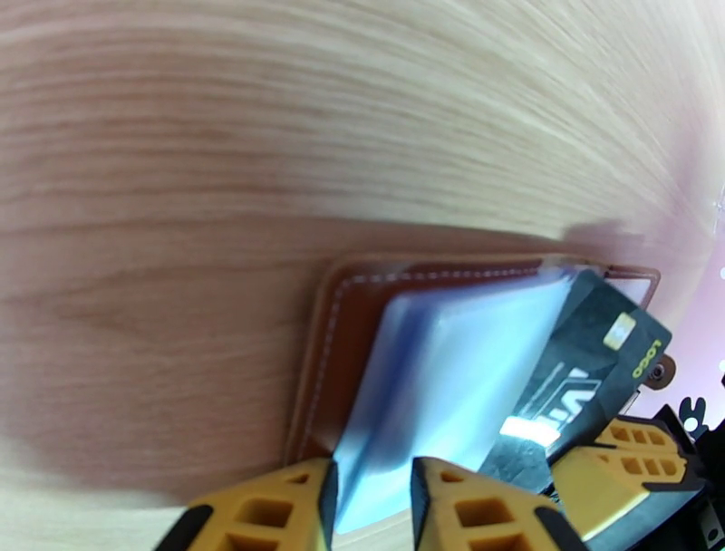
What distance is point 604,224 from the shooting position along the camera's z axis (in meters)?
0.109

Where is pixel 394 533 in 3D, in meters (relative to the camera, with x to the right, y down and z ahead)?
(0.015, 0.135, 0.173)

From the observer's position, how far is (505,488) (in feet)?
0.226

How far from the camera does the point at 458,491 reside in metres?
0.069

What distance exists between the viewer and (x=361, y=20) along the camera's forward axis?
0.043m

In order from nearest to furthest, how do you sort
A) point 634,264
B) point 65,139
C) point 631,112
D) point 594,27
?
point 65,139 < point 594,27 < point 631,112 < point 634,264

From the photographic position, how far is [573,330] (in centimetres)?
10.3

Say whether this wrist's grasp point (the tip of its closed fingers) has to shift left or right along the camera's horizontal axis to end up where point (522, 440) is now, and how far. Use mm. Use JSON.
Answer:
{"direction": "right", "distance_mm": 53}

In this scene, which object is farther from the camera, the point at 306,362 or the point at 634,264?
the point at 634,264

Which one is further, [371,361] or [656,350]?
[656,350]

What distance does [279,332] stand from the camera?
6.5 cm

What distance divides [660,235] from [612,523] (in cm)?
14.8

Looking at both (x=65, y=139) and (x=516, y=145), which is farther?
(x=516, y=145)

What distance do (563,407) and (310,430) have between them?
0.086m

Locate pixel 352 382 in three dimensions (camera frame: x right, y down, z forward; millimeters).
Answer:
(-3, 20, 76)

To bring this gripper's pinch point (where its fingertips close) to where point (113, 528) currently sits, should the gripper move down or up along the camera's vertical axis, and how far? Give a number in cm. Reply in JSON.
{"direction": "down", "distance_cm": 2.1}

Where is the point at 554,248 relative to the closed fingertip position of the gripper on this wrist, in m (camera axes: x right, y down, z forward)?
(0.050, -0.058, 0.007)

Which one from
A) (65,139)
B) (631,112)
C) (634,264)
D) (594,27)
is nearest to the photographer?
(65,139)

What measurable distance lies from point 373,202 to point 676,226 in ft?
0.738

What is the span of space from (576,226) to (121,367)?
11.7 centimetres

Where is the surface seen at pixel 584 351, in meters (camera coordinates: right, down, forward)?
(0.069, 0.021, 0.104)

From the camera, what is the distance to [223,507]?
0.061m

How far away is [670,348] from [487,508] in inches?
29.27

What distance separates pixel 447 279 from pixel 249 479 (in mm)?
65

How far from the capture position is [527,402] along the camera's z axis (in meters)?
0.114

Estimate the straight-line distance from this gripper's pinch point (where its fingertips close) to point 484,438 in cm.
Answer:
4.5

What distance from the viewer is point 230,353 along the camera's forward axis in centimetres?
6.2
